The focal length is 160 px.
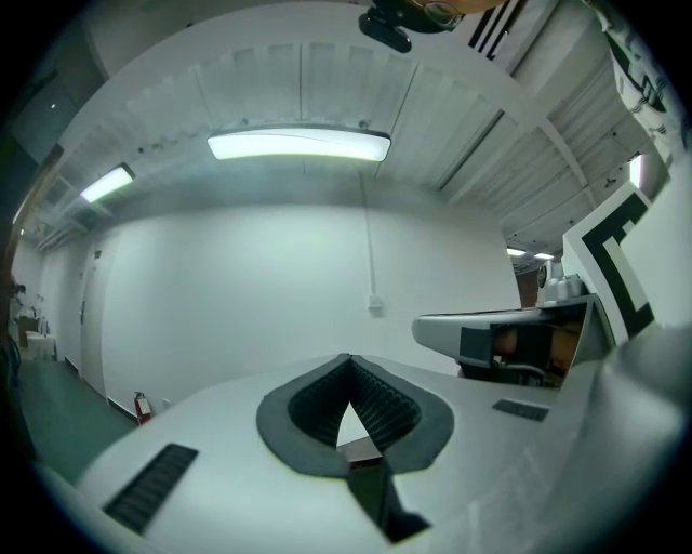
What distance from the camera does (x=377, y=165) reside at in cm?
140.0

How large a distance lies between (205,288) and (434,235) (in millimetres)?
2043

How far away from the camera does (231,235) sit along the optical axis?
1.157 metres

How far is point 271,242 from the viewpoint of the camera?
1.195 m

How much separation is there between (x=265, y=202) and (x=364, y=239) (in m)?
0.937

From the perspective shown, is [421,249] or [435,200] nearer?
[421,249]

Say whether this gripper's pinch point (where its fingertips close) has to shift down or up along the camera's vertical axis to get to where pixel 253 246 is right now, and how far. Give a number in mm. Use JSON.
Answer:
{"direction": "up", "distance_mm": 283}

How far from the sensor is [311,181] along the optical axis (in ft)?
4.677

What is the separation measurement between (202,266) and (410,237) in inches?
70.26

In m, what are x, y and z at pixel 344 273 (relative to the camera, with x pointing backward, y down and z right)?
(-1.218, -0.017, -0.027)

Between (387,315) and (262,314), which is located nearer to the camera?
(262,314)

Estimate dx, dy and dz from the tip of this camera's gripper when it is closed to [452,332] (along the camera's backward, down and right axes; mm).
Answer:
(16, -15, 61)

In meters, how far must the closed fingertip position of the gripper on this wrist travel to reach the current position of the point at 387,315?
1.135

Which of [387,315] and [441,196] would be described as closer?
[387,315]

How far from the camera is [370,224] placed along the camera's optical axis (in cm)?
138.0

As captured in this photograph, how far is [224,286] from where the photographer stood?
41.04 inches

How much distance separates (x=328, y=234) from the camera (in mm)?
1288

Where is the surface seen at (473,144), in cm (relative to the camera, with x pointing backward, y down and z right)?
(-104.8, -122.6, 116.7)

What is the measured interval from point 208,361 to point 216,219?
1.169m

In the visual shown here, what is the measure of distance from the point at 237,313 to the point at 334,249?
0.864m

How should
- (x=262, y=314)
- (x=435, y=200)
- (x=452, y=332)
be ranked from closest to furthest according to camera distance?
1. (x=452, y=332)
2. (x=262, y=314)
3. (x=435, y=200)

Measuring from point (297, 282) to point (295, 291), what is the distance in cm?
6.5

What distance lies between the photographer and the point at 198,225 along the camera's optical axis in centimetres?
112.6

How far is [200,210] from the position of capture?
1166 millimetres

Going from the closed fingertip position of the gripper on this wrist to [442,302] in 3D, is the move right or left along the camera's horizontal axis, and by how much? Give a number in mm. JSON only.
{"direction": "right", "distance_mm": 811}

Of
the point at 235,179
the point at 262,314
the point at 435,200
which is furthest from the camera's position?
the point at 435,200

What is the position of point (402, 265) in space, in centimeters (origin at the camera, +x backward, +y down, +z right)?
(-131.8, -8.2, 45.6)
